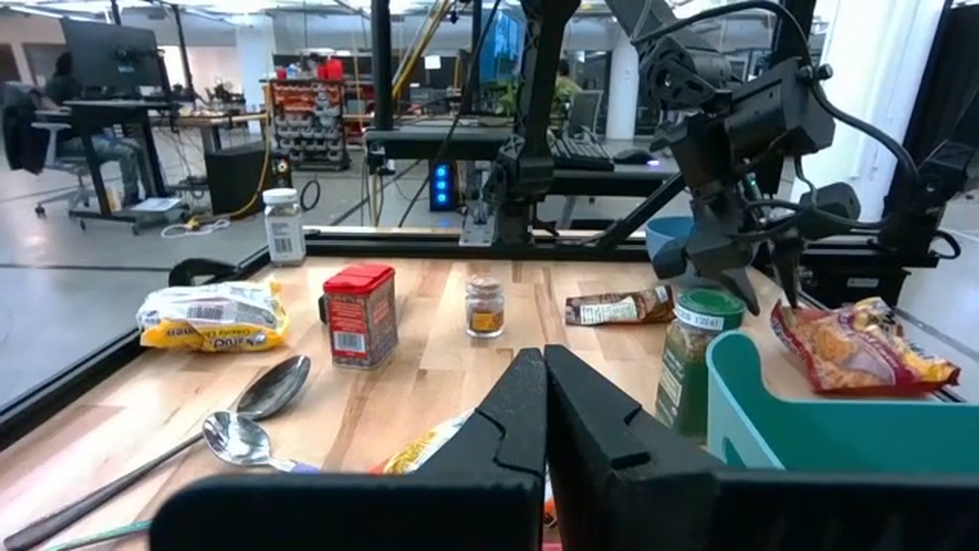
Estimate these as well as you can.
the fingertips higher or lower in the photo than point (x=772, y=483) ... Higher
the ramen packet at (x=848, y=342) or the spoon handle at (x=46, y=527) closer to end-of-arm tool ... The spoon handle
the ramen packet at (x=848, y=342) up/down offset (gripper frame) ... 14.4 cm down
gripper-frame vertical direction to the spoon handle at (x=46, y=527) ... Down
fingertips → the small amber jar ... 39.7 cm
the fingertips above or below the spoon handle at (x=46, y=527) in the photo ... Above
